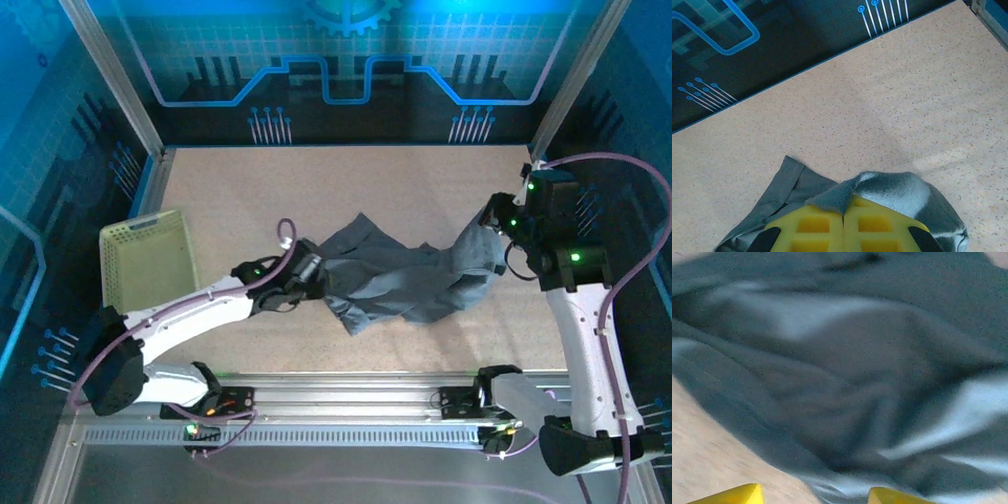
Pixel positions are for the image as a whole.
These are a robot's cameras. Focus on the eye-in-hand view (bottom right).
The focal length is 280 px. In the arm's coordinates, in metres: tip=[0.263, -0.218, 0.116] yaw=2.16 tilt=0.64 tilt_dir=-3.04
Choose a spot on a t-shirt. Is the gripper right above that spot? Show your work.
T-shirt: at (855, 368)
Where the gripper would land: (771, 463)
Offset right in the image ≈ 0.062 m
Offset up in the image ≈ 0.063 m
Image right, in the arm's axes = (cos(yaw), sin(yaw)) = (cos(2.16), sin(2.16)) = (-0.556, 0.831)
Image up, in the arm's axes = (-sin(yaw), cos(yaw)) = (-0.831, -0.556)
Move = offset right * image right + offset up * image up = 0.062 * (-0.556, 0.831) + 0.063 * (-0.831, -0.556) = (-0.087, 0.016) m
New position = tip + move = (0.263, -0.218) + (-0.087, 0.016) = (0.176, -0.202) m
Distance to move = sqrt((-0.087)^2 + 0.016^2) = 0.088 m
Lined up (within 0.02 m)? 0.088 >= 0.02, so no
